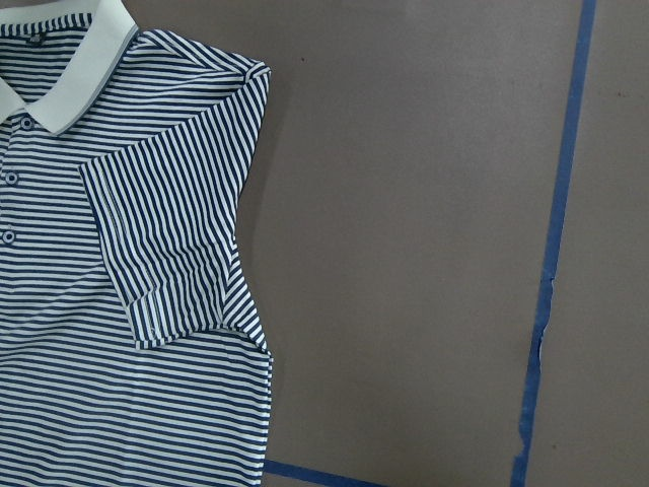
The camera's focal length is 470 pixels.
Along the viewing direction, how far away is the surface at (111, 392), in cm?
36.9 centimetres.
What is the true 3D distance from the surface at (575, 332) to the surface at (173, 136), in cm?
34.7 centimetres.
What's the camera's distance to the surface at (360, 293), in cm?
36.3 centimetres.
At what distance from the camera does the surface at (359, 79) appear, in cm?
38.0 centimetres.
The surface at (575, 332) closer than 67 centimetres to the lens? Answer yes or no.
Yes.
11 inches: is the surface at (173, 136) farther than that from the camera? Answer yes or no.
Yes.
